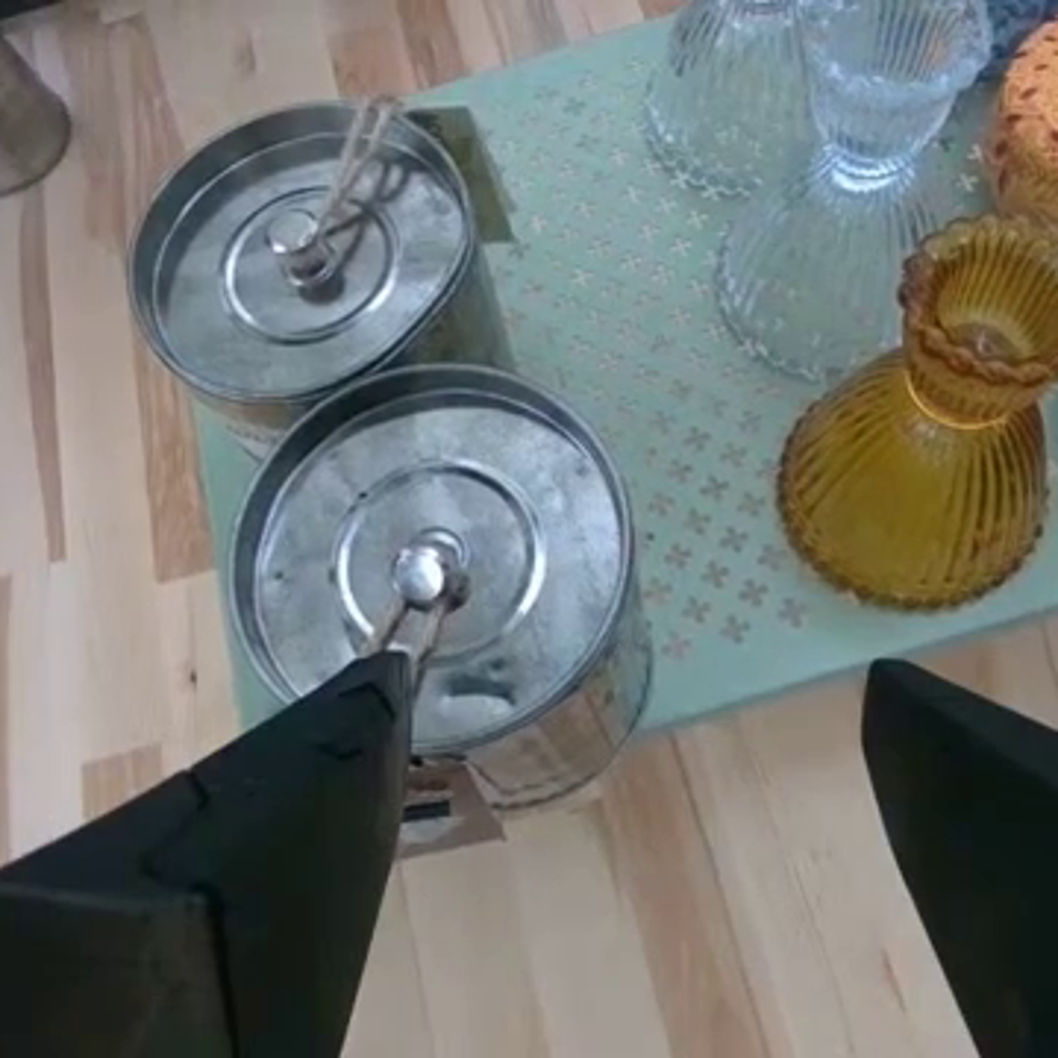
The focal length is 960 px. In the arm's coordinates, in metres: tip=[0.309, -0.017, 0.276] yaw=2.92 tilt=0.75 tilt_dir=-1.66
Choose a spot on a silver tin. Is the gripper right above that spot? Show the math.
Silver tin: pixel (265, 339)
Spot straight below the gripper: (669, 850)
Offset right in the picture ≈ -0.076 m
Offset up in the picture ≈ 0.087 m
Picture right, in the arm's axes = (cos(yaw), sin(yaw)) = (cos(2.92), sin(2.92)) = (-0.976, 0.220)
Picture up, in the arm's axes = (-sin(yaw), cos(yaw)) = (-0.220, -0.976)
Move = offset right · picture right + offset up · picture up = -0.076 · (-0.976, 0.220) + 0.087 · (-0.220, -0.976) = (0.055, -0.102) m
Target = tip + move = (0.309, -0.017) + (0.055, -0.102) = (0.364, -0.119) m
Distance to move = √(0.055² + (-0.102)²) = 0.116 m
Lined up (within 0.02 m)? 0.116 ≥ 0.02, so no
